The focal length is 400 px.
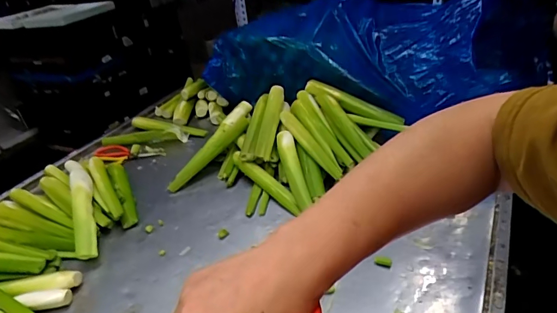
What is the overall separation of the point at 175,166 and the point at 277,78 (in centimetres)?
36.5

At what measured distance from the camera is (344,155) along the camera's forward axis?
0.868 m

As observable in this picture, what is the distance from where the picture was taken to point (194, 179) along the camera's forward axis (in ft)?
3.227

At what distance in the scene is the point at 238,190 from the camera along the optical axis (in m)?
0.902

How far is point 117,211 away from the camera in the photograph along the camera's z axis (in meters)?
0.851

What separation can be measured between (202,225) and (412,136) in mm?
602

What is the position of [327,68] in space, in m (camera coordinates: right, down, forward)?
(0.129, -0.231, 1.043)

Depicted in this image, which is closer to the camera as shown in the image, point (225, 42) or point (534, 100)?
point (534, 100)

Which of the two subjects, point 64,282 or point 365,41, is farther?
point 365,41

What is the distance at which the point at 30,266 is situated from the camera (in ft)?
2.403

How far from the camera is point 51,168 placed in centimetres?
98.6

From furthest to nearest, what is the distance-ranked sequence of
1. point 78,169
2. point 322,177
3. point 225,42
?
1. point 225,42
2. point 78,169
3. point 322,177

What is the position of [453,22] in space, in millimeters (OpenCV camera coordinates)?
(391, -300, 889)

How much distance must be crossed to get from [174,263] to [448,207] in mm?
572

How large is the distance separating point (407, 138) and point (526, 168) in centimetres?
8.6

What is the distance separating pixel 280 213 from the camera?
818 mm

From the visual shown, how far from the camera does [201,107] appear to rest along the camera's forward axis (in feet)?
4.089

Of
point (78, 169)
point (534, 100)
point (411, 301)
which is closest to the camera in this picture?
point (534, 100)

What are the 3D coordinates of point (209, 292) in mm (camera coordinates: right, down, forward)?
(-45, 88, 260)

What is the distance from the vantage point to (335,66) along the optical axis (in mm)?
1010

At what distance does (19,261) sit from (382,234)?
28.66 inches

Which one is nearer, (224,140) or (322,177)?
(322,177)

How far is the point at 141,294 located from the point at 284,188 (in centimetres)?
34.6
